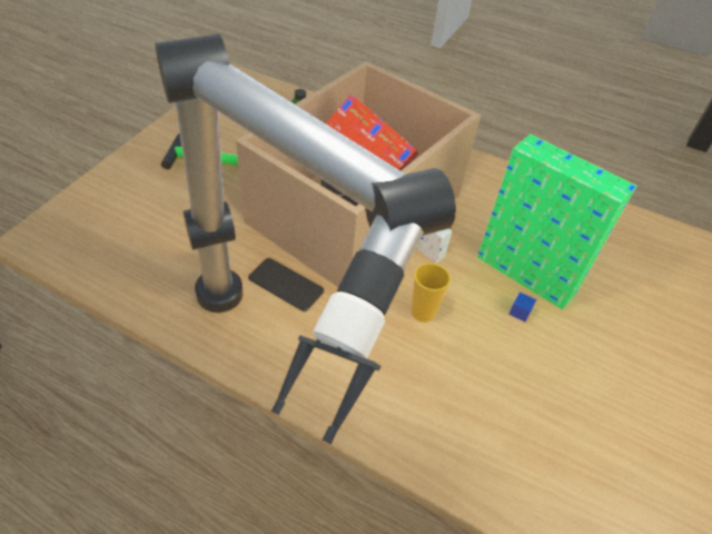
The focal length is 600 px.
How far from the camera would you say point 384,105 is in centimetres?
138.5

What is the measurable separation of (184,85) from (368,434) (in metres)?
0.624

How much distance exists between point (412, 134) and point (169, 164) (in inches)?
22.37

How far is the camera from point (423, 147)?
1383 millimetres

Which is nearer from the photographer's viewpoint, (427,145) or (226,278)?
(226,278)

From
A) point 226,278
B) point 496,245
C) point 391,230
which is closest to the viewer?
point 391,230

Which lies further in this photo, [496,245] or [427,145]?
[427,145]

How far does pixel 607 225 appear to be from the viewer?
103.8cm

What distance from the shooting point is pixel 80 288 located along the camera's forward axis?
3.796 ft

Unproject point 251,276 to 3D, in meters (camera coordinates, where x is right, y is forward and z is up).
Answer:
(-0.209, 1.200, -0.019)

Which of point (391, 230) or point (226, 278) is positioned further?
point (226, 278)

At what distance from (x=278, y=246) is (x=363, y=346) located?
2.301ft

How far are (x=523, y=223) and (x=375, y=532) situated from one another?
3.486 feet

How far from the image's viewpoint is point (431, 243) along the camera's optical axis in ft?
4.092

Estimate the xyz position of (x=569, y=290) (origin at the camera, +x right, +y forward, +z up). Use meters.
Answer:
(0.400, 1.173, -0.045)

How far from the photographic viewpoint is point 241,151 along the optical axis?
115.4cm

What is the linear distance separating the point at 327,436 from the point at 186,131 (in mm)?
446

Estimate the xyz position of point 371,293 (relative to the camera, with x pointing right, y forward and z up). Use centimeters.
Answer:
(1.5, 60.8, -2.6)

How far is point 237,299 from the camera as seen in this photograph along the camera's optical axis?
1144 millimetres

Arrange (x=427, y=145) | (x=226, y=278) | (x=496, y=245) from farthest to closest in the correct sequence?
(x=427, y=145) → (x=496, y=245) → (x=226, y=278)

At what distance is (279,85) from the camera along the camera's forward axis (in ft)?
5.492

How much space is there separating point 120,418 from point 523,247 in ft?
4.596

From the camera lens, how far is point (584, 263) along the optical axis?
3.652ft
